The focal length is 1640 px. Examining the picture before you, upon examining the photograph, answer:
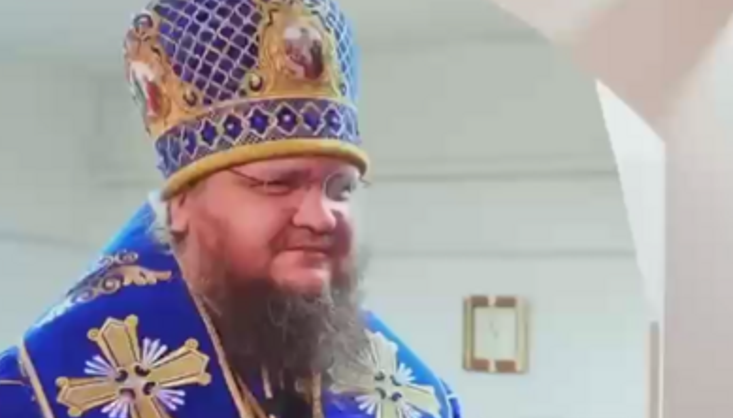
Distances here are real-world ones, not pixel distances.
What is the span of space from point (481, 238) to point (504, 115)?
28 cm

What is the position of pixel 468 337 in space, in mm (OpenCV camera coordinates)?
(233, 295, 3769)

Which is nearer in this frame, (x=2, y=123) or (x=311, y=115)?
(x=311, y=115)

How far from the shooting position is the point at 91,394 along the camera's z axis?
1.43m

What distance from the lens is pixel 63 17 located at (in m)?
3.60

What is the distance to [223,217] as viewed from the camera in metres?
1.43

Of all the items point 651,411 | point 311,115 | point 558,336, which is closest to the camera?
point 311,115

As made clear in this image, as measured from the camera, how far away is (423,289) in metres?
3.83

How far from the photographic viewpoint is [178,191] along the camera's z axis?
1.47 metres

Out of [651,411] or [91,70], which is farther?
[91,70]

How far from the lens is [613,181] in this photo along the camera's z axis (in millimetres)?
3658

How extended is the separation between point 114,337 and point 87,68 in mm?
2829

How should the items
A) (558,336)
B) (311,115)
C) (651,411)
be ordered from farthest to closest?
(558,336) > (651,411) > (311,115)

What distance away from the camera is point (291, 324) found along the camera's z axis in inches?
56.2

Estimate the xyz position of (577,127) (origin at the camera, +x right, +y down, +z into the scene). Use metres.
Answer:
(0.47, -0.18, 3.69)

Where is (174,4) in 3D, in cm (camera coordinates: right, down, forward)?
(-18, -19, 150)

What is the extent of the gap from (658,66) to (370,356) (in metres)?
0.58

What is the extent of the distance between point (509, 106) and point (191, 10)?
7.57ft

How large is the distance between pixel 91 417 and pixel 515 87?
2437 mm

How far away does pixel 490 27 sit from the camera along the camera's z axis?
364 centimetres

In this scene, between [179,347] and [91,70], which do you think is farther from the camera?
[91,70]

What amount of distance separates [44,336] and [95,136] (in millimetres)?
2917

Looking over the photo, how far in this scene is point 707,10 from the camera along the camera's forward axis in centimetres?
193
